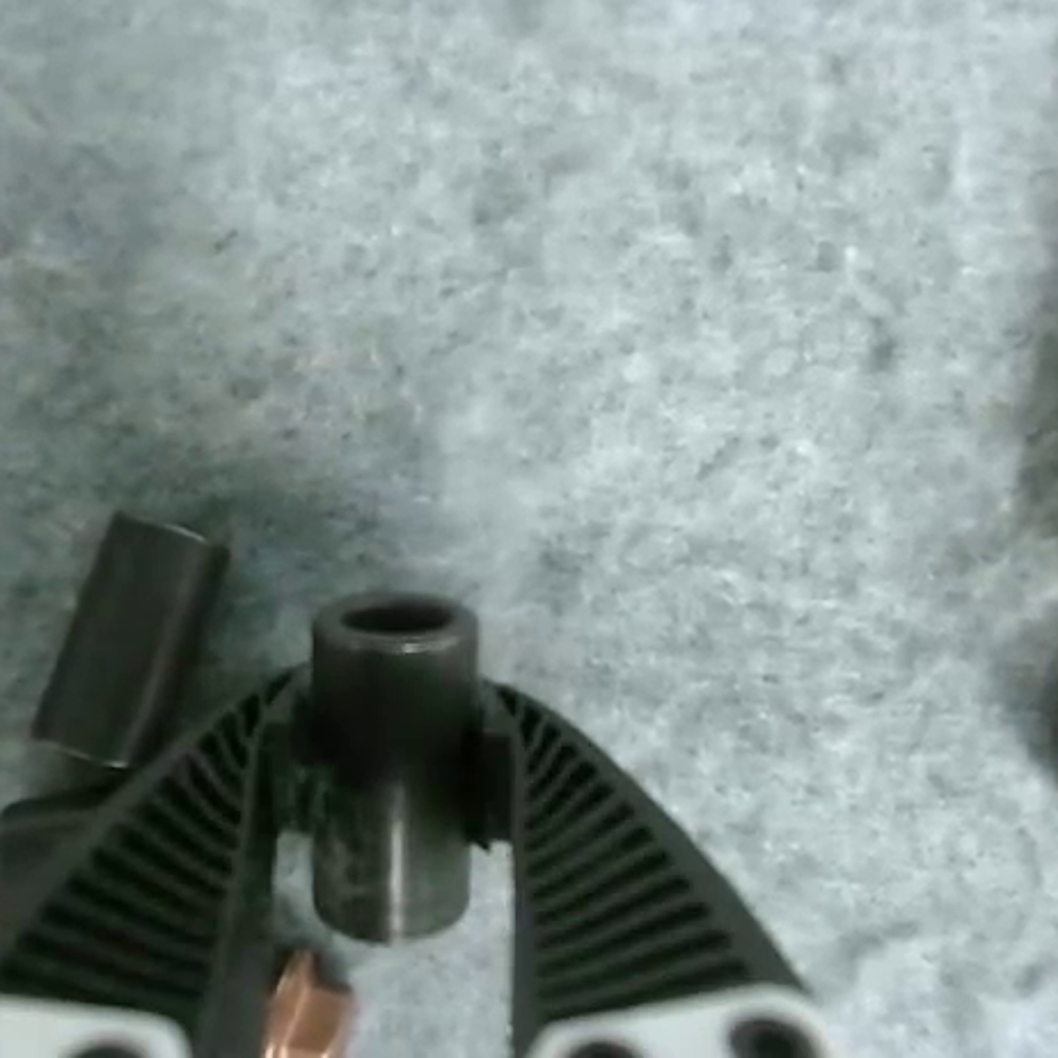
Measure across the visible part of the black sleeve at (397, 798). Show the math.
True size ≈ 3.9 cm
Edge pixels: (397, 594), (397, 942)
Apparent size = 942 − 594 = 348 px
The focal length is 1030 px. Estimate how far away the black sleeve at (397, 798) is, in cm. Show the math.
Distance = focal length × true size ÷ apparent size = 1030 × 3.9 ÷ 348 = 11.5 cm
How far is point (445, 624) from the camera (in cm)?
12.2
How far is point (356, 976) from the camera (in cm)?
14.3
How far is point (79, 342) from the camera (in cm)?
16.0
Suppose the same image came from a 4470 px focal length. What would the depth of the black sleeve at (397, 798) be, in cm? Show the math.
Distance = focal length × true size ÷ apparent size = 4470 × 3.9 ÷ 348 = 50.1 cm
